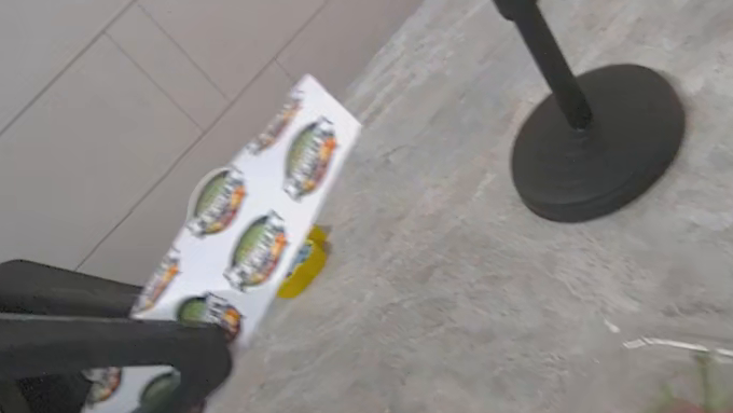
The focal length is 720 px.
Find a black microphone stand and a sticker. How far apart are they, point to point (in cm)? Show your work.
Black microphone stand: pixel (596, 143), depth: about 44.5 cm
Sticker: pixel (308, 156), depth: about 20.8 cm
Difference in the image plane: about 12.7 cm
Depth difference = 44.5 - 20.8 = 23.7 cm
Distance = sqrt(difference in the image plane^2 + depth difference^2) = sqrt(12.7^2 + 23.7^2) = 26.9 cm
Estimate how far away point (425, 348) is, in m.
0.447
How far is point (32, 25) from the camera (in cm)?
60.3
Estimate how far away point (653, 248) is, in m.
0.400
